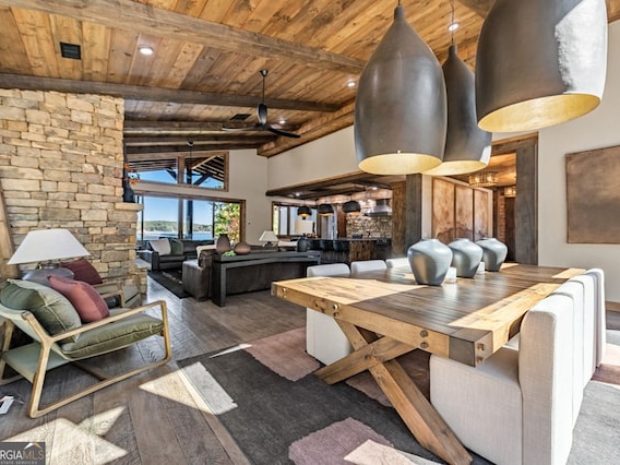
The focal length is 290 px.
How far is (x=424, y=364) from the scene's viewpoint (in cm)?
239

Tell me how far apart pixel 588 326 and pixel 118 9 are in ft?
15.2

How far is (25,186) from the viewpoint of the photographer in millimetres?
4012

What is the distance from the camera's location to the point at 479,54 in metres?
1.43

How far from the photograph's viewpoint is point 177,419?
178 centimetres

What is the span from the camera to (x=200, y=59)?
13.9 ft

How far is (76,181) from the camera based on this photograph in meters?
4.34

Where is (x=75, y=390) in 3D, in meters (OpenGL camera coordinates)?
(-1.64, -1.11, -2.17)

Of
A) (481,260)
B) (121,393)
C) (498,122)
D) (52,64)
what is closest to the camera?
(498,122)

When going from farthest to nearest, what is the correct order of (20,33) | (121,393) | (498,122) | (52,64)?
1. (52,64)
2. (20,33)
3. (121,393)
4. (498,122)

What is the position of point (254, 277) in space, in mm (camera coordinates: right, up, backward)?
(-954, -797, -5244)

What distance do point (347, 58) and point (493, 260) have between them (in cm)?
340

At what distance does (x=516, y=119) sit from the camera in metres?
1.70

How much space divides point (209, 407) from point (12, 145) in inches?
171

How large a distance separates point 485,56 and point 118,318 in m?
2.74

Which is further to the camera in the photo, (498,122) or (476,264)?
(476,264)

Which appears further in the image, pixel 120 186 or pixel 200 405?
pixel 120 186

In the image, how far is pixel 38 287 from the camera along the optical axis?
6.55ft

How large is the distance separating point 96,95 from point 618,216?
7.18m

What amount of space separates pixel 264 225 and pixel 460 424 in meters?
9.22

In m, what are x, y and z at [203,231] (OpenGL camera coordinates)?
(-3.61, 0.02, -10.28)

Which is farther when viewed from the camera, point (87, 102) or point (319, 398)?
point (87, 102)

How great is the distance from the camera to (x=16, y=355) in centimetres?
225
